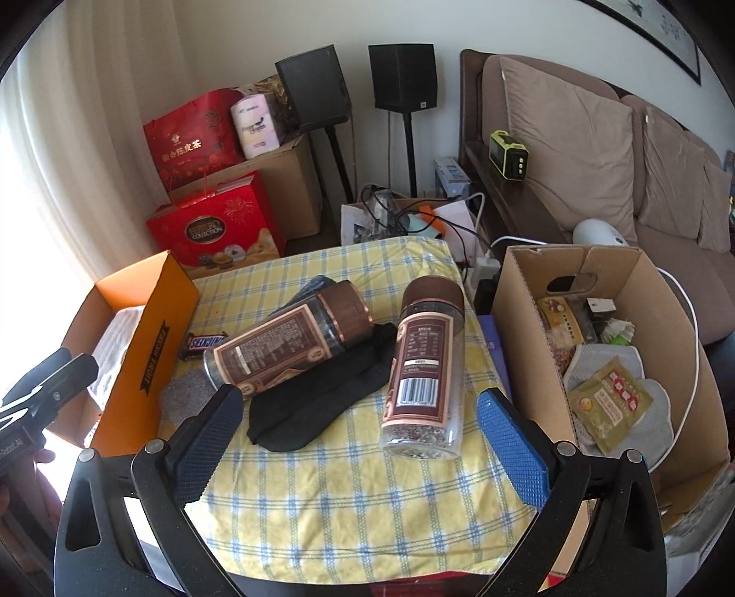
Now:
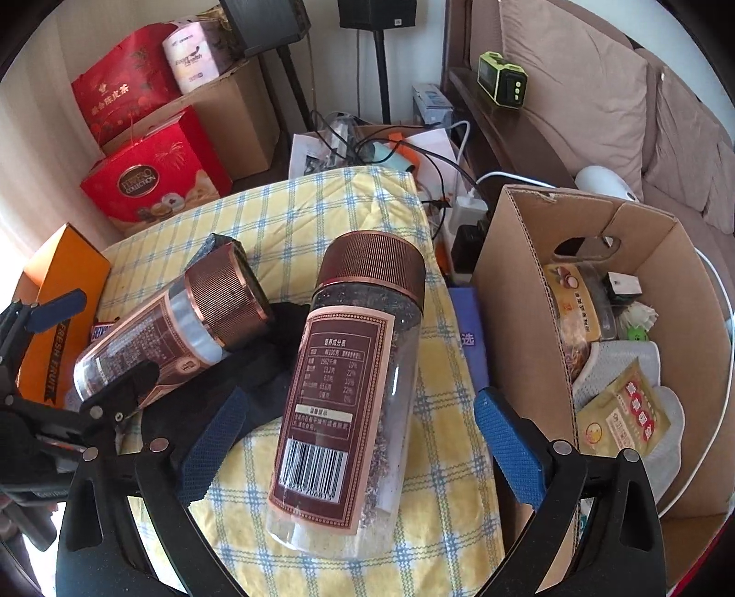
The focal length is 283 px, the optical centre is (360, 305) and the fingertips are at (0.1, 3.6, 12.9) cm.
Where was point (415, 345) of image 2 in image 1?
[462, 341]
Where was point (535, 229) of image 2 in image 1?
[529, 274]
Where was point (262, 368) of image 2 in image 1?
[364, 360]
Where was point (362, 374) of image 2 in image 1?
[441, 343]
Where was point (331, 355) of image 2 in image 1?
[423, 334]
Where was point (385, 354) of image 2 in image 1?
[450, 336]
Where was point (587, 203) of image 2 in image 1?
[565, 252]
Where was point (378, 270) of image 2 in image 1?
[442, 295]
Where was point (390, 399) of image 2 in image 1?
[454, 365]
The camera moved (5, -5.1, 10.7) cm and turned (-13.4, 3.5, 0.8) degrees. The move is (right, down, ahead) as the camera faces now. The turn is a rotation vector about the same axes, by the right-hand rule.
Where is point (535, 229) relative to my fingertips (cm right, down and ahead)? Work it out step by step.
In image 1: (529, 274)
Lens distortion: too large to triangulate
Estimated depth ≈ 19.1 cm
Right of the camera ≈ 14.2 cm
Down from the camera ≈ -6.1 cm
Offset = (right, down, depth) - fingertips = (14.2, -6.1, 19.1) - (0.1, 3.6, 12.9) = (14.1, -9.7, 6.2) cm
Would the fingertips close on that exact spot? no
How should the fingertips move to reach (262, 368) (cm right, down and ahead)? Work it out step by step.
In image 1: (364, 360)
Lens distortion: too large to triangulate
Estimated depth ≈ 17.0 cm
Right of the camera ≈ -6.3 cm
Down from the camera ≈ 4.1 cm
Offset = (right, down, depth) - fingertips = (-6.3, 4.1, 17.0) - (0.1, 3.6, 12.9) = (-6.4, 0.5, 4.1) cm
Would the fingertips close on that exact spot? no
